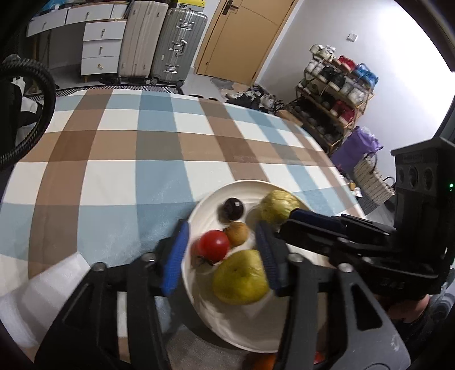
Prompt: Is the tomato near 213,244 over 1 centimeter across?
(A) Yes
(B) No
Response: A

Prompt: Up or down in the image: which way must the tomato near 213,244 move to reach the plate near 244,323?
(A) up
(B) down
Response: B

